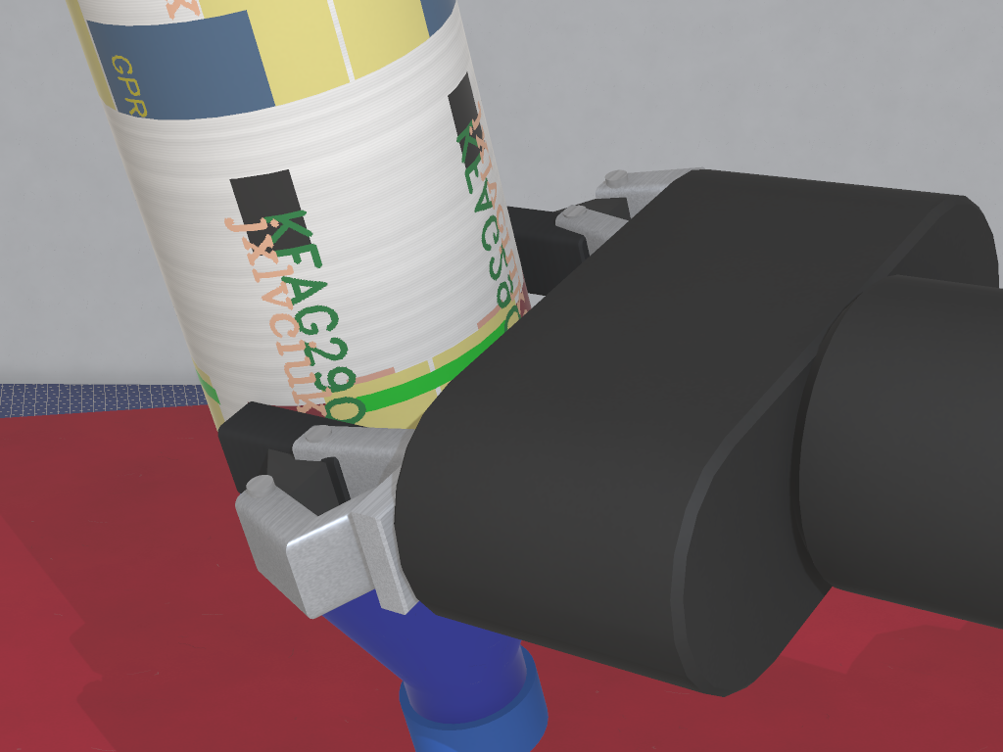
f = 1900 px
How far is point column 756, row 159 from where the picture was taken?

124.1 inches

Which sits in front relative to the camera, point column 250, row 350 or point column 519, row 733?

point column 250, row 350

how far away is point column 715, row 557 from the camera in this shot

10.6 inches

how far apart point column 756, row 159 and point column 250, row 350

113.5 inches

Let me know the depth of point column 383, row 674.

25.7 inches

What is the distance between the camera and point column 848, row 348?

11.0 inches

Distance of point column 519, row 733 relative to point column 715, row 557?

5.5 inches

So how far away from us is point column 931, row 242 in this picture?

12.2 inches

